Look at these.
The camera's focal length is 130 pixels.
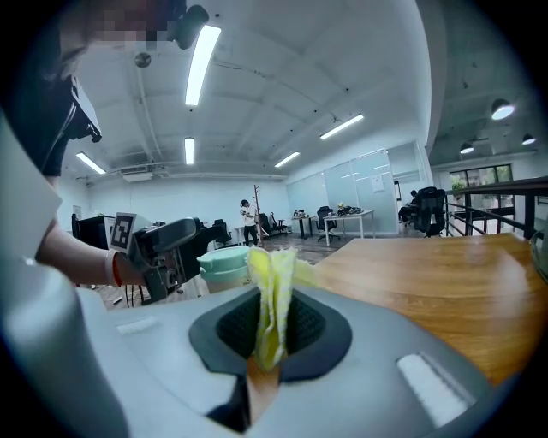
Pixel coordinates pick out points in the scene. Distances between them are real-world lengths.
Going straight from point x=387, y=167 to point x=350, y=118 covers 1.71 m.
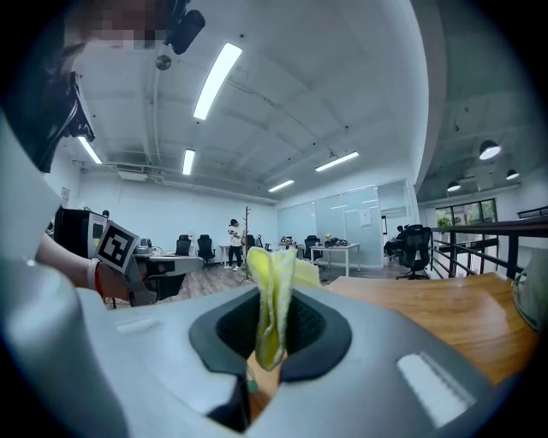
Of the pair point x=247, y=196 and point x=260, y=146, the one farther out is point x=247, y=196.
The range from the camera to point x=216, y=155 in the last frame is 3.89 m.
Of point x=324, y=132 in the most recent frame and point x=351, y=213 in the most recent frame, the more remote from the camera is point x=351, y=213 in the most recent frame.
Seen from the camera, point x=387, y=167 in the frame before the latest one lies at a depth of 2.74 m.
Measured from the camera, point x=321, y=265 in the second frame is 3.87 m away.
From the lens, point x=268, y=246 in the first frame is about 4.13 m away.
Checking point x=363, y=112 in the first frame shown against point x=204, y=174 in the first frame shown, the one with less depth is point x=363, y=112 in the first frame shown.
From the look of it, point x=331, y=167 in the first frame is 4.21 m from the camera.
